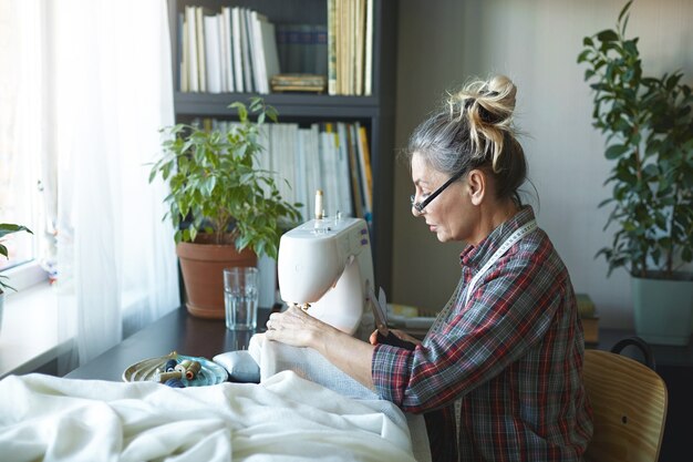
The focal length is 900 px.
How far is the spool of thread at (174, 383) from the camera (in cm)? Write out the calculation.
Opposite edges: (162, 383), (184, 384)
Actual size across the line of sight ~ 4.4 cm
Apparent size = sqrt((184 - 162)**2 + (384 - 383)**2) = 22 px
Depth = focal length * actual size / apparent size = 900 * 4.4 / 22 = 180.0 cm
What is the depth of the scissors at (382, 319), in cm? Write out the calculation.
Opposite edges: (366, 285), (405, 349)
Actual size across the line of sight ~ 16.1 cm
Apparent size = sqrt((405 - 366)**2 + (349 - 285)**2) = 75 px
Depth = focal length * actual size / apparent size = 900 * 16.1 / 75 = 193.2 cm
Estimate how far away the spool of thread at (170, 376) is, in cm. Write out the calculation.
Opposite edges: (158, 378), (182, 374)
Actual size across the line of sight ~ 4.9 cm
Apparent size = sqrt((182 - 158)**2 + (378 - 374)**2) = 24 px
Depth = focal length * actual size / apparent size = 900 * 4.9 / 24 = 183.8 cm
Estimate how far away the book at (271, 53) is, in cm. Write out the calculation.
Opposite edges: (261, 15), (269, 90)
Actual size across the line of sight ~ 23.9 cm
Apparent size = sqrt((269 - 261)**2 + (90 - 15)**2) = 75 px
Depth = focal length * actual size / apparent size = 900 * 23.9 / 75 = 286.8 cm
